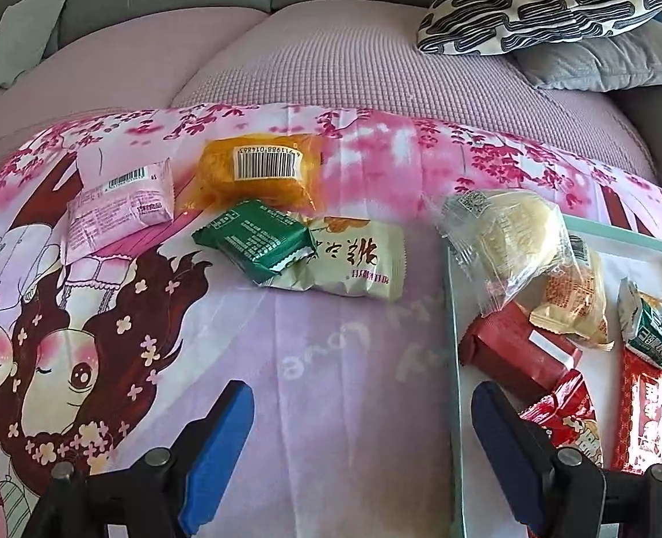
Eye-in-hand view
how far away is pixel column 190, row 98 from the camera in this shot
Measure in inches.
16.2 in

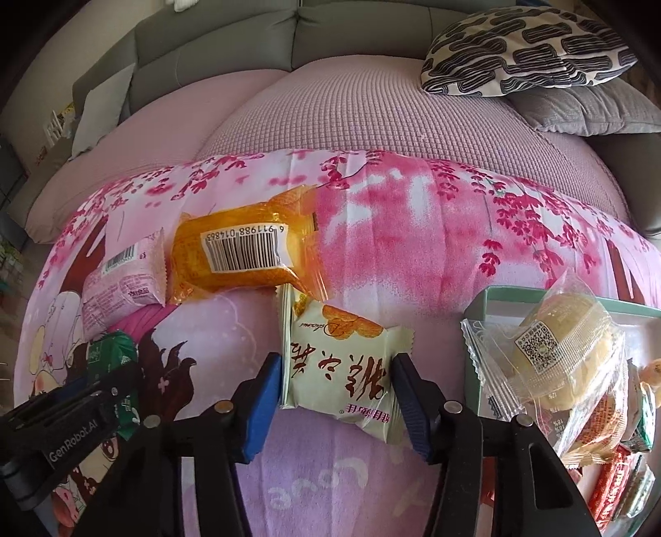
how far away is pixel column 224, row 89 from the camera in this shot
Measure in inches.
17.3 in

